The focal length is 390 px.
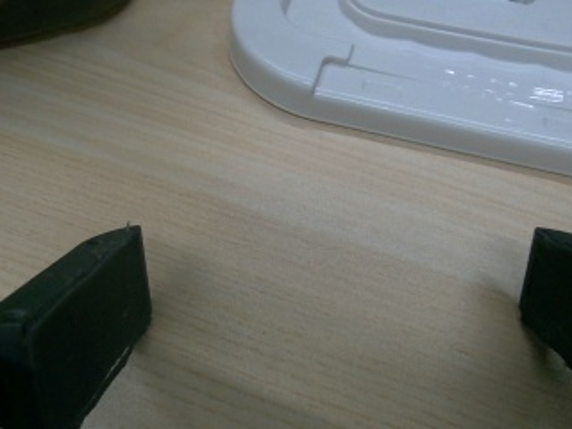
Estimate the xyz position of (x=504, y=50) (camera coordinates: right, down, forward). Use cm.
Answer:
(7.1, -5.3, 12.3)

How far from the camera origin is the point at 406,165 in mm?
116

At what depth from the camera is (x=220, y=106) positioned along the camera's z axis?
0.423ft

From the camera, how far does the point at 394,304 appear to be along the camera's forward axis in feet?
0.318

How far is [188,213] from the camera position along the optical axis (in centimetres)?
11.1

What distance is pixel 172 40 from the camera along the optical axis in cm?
14.5

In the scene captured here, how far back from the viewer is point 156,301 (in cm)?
9.9

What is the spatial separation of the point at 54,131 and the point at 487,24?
145mm

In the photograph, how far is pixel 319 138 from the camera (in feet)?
0.399

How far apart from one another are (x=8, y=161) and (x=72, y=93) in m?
0.031

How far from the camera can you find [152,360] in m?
0.093

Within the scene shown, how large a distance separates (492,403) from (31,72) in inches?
6.80

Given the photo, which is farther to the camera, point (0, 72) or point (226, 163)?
point (0, 72)

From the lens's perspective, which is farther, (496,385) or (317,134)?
(317,134)

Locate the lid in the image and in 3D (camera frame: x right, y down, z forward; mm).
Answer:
(478, 81), at (61, -42, 120)

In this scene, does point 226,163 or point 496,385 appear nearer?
point 496,385

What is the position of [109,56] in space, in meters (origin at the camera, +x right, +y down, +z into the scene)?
(-0.063, -0.057, 0.141)
